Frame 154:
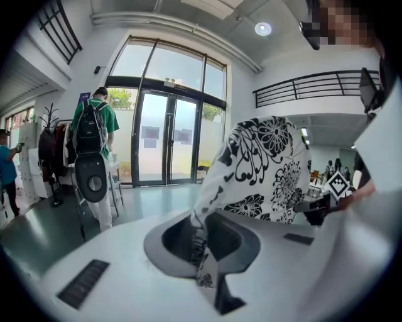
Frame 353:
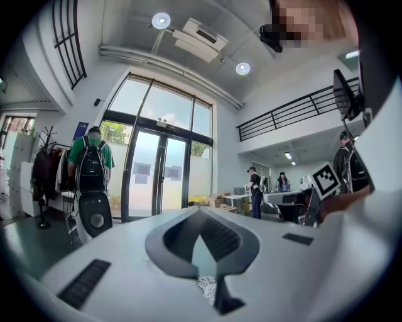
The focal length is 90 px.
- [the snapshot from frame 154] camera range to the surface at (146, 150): 1.96 metres
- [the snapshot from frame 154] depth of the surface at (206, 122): 2.54 metres
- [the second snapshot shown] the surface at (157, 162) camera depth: 2.25 metres
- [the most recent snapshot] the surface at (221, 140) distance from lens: 3.17 metres
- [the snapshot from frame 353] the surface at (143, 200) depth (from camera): 1.92 metres
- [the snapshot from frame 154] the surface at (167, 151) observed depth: 2.19 metres
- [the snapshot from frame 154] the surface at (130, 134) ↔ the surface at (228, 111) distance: 2.71 metres
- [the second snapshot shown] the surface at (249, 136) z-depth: 3.38 metres
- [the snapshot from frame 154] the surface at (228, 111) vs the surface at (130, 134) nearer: The surface at (130, 134)
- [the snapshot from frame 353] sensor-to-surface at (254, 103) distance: 3.20 metres
